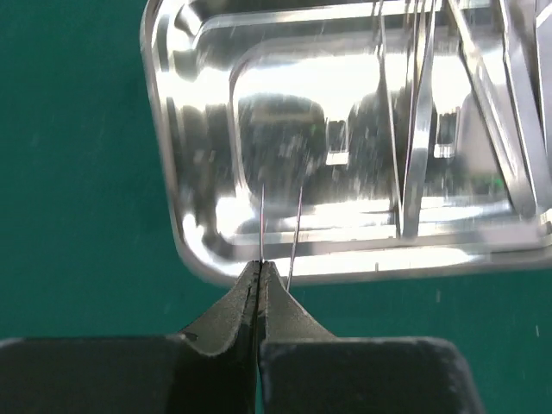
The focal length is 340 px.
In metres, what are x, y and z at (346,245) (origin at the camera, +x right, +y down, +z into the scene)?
(0.038, 0.021, 0.200)

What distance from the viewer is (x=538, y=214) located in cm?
19.3

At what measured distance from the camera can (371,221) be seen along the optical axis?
196mm

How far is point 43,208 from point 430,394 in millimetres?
226

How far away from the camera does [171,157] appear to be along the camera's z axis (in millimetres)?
185

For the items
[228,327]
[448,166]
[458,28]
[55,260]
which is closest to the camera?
[228,327]

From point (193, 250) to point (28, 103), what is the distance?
0.118 m

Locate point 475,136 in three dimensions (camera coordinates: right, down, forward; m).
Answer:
(0.105, -0.039, 0.180)

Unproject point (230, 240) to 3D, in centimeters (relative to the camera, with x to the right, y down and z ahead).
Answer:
(-3.0, 1.8, 19.9)

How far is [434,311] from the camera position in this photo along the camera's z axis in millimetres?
217

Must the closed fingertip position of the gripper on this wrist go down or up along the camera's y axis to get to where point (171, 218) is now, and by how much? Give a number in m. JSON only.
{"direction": "up", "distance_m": 0.019}

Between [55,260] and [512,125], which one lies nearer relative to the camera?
[512,125]

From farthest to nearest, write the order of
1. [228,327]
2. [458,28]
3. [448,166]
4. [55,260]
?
[55,260]
[448,166]
[458,28]
[228,327]

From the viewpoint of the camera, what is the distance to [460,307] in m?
0.216

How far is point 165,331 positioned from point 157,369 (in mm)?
213

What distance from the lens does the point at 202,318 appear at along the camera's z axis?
8.5 centimetres

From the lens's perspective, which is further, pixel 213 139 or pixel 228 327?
pixel 213 139

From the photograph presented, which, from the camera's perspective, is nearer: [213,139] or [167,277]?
[213,139]

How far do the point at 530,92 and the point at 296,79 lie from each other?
12.2 cm

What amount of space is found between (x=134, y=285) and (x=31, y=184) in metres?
0.083

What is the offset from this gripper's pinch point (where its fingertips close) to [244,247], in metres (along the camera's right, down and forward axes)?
(-0.014, -0.002, 0.053)

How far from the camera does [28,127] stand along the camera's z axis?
0.591 feet

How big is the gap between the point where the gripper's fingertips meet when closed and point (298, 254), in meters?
0.058

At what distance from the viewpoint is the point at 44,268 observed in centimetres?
20.8

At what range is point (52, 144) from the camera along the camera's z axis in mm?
183

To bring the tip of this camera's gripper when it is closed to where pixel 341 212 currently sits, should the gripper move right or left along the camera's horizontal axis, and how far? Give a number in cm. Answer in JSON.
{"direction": "right", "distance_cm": 4.2}

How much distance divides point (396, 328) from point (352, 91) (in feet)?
0.500
